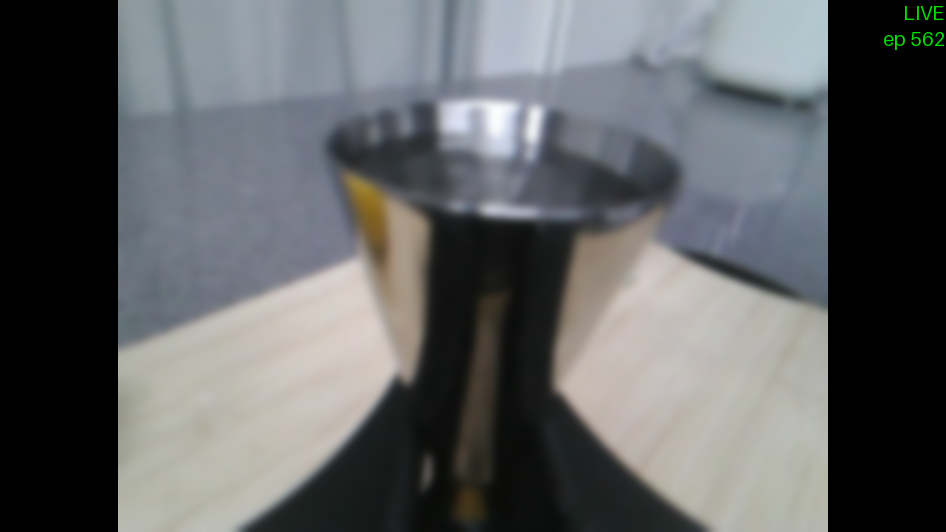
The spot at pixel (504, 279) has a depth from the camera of 63 mm.
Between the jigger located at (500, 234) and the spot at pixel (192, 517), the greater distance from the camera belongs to the spot at pixel (192, 517).
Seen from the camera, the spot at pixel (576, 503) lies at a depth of 66 mm.
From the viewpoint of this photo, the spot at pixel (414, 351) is 76 mm away.
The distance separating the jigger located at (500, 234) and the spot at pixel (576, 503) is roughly 34 mm.
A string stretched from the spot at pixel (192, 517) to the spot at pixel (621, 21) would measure 1049 mm.
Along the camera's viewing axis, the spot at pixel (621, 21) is 1011 mm out.
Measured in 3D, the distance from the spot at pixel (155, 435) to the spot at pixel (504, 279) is 152 mm.
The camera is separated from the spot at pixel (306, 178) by 397 mm.
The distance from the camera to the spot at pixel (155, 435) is 166 mm.
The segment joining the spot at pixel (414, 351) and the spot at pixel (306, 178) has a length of 346 mm.
